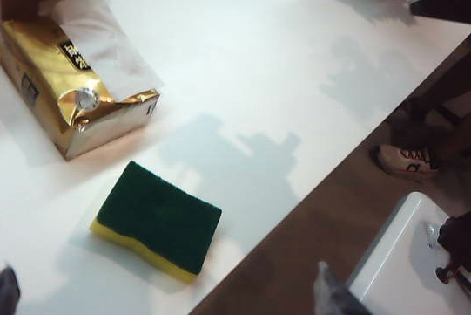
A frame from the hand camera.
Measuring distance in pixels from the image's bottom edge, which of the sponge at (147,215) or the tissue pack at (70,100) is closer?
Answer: the sponge
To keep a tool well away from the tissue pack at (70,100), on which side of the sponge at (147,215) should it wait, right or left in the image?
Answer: right
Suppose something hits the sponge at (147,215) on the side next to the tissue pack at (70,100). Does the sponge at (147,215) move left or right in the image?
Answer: right
